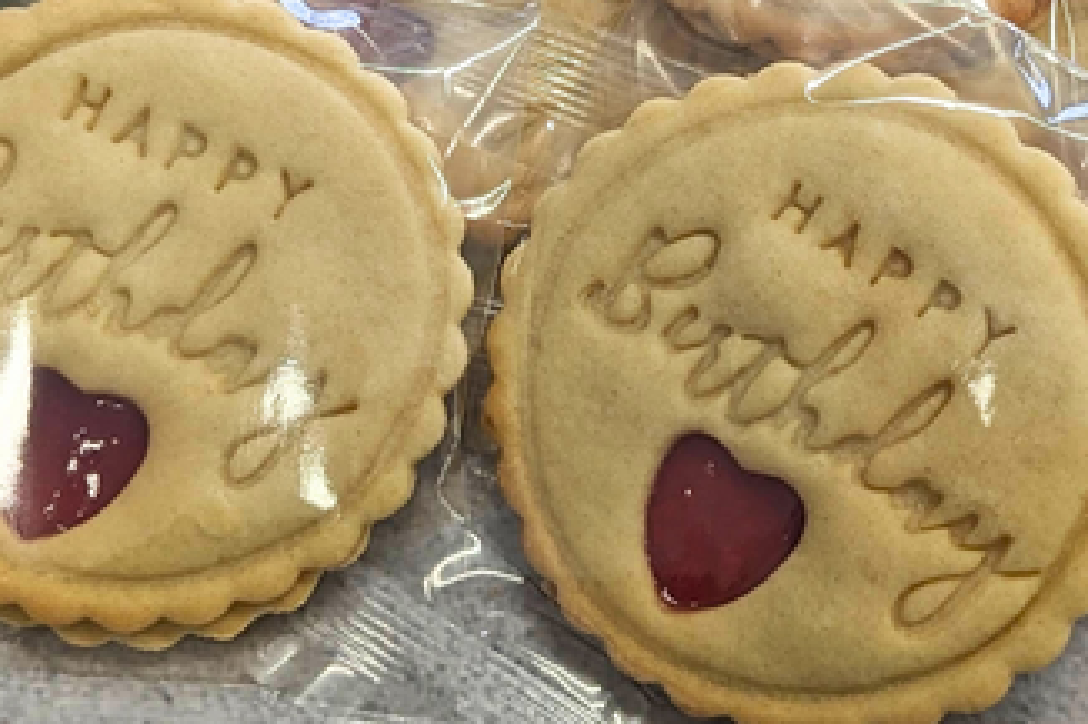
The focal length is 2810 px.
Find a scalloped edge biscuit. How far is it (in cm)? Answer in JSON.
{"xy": [1046, 605], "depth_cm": 29.0}
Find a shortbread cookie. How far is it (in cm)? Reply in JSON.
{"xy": [822, 402], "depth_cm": 28.9}
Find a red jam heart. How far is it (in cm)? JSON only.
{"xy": [715, 525], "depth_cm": 29.3}
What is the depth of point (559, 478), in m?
0.296
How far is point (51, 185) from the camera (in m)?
0.299
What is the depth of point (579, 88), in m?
0.314
